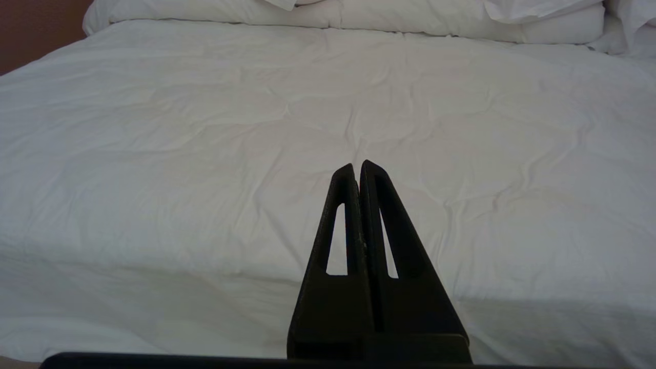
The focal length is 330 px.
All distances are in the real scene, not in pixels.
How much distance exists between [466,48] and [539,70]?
21.9cm

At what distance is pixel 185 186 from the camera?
1.592 ft

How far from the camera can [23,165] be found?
19.58 inches

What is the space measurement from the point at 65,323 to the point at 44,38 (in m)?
1.815

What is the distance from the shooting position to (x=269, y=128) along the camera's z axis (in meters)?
0.615

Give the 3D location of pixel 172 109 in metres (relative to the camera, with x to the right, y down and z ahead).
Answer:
(-0.305, -0.155, 0.645)

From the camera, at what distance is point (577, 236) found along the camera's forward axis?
0.457m

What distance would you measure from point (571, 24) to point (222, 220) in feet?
4.054

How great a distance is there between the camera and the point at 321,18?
1.078 metres

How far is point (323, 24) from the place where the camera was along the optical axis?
42.96 inches

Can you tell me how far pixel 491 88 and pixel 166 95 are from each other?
2.462ft

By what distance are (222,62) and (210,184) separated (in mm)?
484

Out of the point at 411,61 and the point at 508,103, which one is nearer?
the point at 508,103

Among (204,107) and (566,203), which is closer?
(566,203)

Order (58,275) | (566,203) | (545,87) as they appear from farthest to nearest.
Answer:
(545,87) > (566,203) > (58,275)

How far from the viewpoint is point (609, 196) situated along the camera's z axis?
0.524 metres

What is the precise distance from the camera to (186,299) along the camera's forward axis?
1.519ft

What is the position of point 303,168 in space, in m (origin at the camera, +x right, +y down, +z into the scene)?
(-0.040, -0.033, 0.528)

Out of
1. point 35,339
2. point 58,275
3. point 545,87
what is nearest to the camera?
point 58,275

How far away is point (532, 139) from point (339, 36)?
2.166 feet

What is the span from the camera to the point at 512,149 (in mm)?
614

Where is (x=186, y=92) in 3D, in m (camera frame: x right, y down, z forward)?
(-0.303, -0.206, 0.704)

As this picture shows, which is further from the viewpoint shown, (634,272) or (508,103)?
(508,103)
